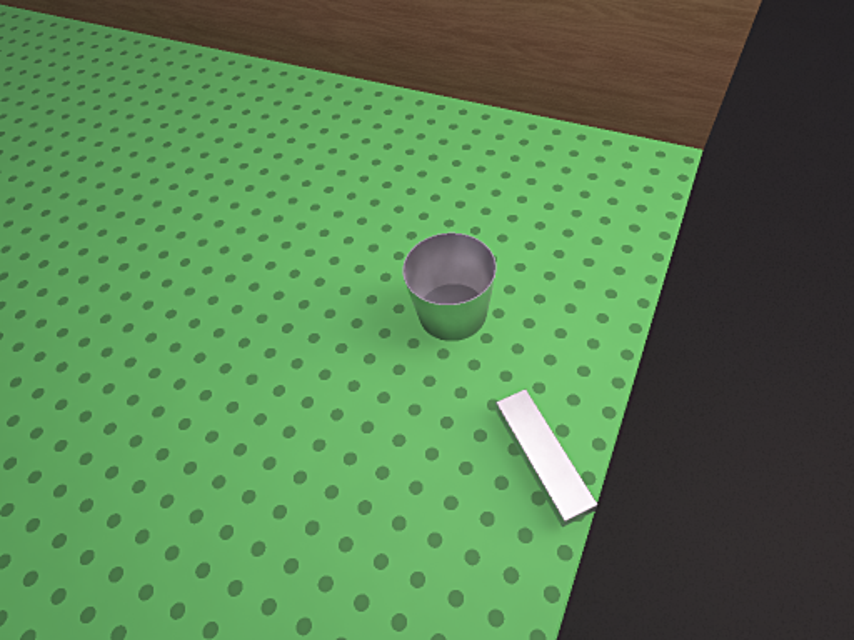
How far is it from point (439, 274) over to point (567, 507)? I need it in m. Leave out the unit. 0.246
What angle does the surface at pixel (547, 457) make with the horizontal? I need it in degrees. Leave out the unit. 0
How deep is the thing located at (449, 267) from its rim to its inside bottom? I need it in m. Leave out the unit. 0.065
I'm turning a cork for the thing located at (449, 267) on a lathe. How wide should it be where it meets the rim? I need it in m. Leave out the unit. 0.080
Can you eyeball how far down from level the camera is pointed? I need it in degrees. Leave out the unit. 55
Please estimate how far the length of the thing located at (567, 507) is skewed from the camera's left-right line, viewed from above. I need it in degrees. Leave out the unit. 66
